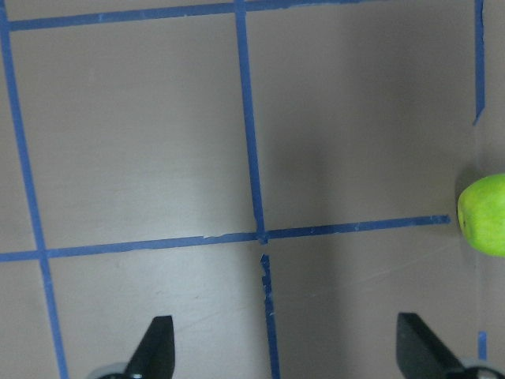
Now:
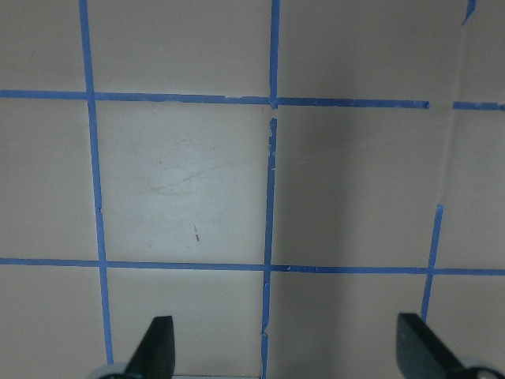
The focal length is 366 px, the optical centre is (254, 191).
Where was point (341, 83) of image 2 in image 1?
[340, 206]
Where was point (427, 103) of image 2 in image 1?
[446, 216]
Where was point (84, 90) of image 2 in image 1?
[34, 248]
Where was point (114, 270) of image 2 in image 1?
out of view
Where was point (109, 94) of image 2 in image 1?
[64, 250]
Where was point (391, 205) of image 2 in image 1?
hidden
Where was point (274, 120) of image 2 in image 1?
[265, 257]
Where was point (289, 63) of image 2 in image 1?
[274, 191]
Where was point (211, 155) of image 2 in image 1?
[194, 305]
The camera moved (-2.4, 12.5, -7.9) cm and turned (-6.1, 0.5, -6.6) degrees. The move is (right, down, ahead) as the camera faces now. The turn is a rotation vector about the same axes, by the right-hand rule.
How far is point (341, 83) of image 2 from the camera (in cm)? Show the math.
In image 1: (340, 206)
Lens distortion: small
Without the rotation = (340, 206) rotated by (6.1, -0.5, 6.6) degrees = (337, 177)
Parallax in y = 177 - 83 = 94 px
Pixels from centre = 177 - 191 = -14 px
Depth = (focal length * move down - pixels from centre * move ahead) / parallax = (366 * 12.5 - (-14) * (-7.9)) / 94 = (4575 - 110.6) / 94 = 4464.4 / 94 = 47.5 cm
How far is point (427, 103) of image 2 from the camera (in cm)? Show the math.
In image 1: (446, 216)
Lens distortion: small
Without the rotation = (446, 216) rotated by (6.1, -0.5, 6.6) degrees = (439, 199)
Parallax in y = 199 - 103 = 96 px
Pixels from centre = 199 - 191 = 8 px
Depth = (focal length * move down - pixels from centre * move ahead) / parallax = (366 * 12.5 - 8 * (-7.9)) / 96 = (4575 - (-63.2)) / 96 = 4638.2 / 96 = 48.3 cm
